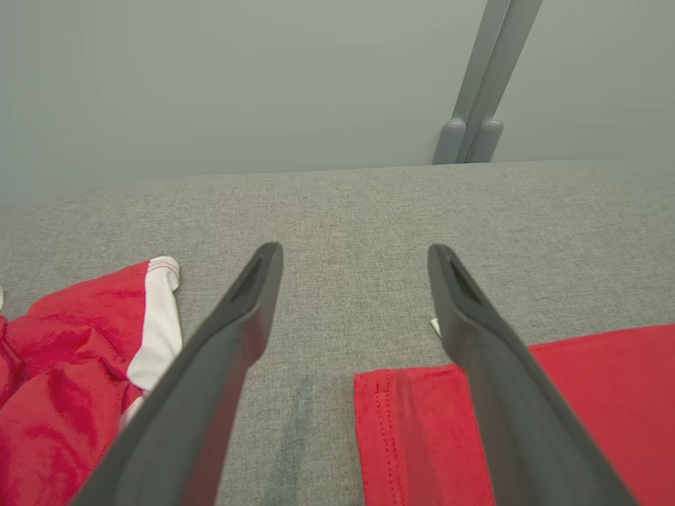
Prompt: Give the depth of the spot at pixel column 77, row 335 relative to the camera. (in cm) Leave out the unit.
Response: 19

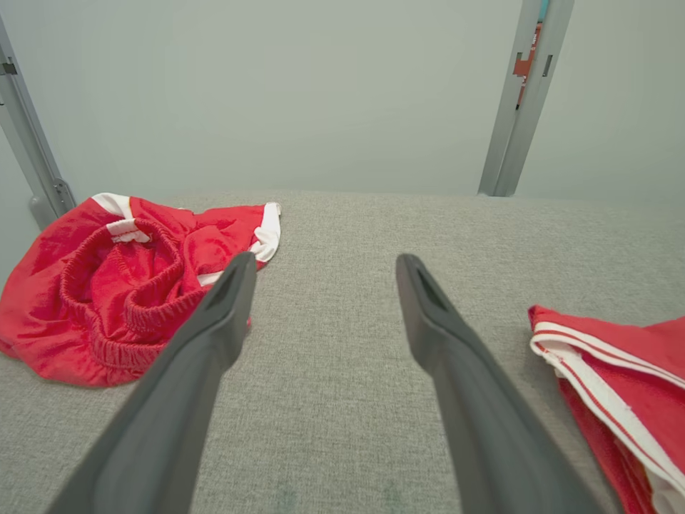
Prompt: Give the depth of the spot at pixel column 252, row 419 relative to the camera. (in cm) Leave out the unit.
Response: 19

